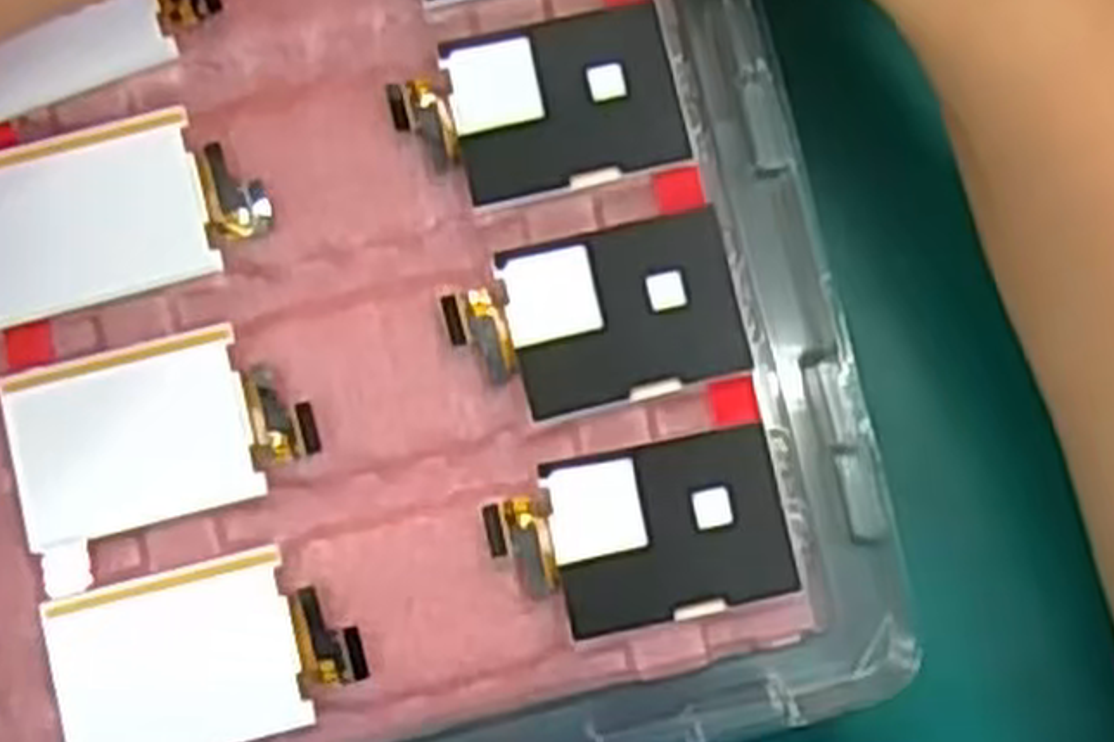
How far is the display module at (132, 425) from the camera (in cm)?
27.1
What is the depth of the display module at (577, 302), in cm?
27.4
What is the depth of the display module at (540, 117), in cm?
27.9
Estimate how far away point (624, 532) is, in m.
0.268
